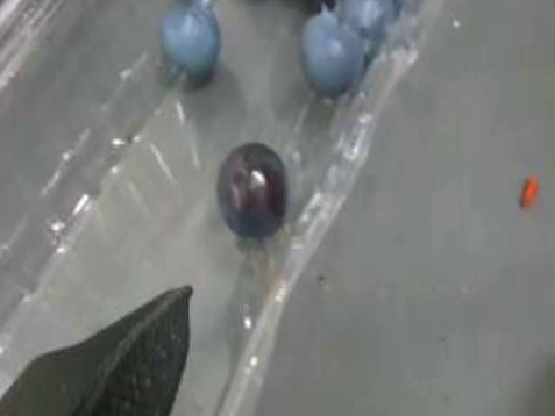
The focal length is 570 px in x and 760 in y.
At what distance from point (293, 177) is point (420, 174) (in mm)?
39

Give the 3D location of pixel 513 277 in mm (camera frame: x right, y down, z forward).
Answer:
(66, 15, 150)

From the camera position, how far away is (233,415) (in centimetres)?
14.3

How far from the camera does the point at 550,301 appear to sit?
145 mm

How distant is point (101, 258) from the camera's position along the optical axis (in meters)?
0.171

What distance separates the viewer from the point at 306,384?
145 millimetres

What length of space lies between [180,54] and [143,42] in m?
0.027

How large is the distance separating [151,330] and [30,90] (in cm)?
12.2

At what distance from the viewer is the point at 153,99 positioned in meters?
0.198

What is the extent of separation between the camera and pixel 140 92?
7.88 inches

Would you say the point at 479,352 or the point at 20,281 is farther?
the point at 20,281

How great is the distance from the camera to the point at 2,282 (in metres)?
0.171

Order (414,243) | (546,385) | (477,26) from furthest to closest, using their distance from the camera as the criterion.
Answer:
(477,26) → (414,243) → (546,385)

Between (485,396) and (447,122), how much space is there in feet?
0.236

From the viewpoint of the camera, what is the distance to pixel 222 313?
0.516 ft

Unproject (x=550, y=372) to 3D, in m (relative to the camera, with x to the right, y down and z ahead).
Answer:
(0.071, 0.032, 0.136)

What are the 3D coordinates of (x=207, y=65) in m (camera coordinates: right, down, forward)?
(-0.021, -0.034, 0.194)

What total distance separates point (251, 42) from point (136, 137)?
4.6cm

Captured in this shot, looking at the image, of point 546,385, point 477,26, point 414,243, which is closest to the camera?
point 546,385

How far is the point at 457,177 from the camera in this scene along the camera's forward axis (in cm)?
16.9

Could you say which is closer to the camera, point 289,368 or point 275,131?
point 289,368

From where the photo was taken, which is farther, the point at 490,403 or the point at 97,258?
the point at 97,258

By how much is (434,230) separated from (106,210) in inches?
3.81
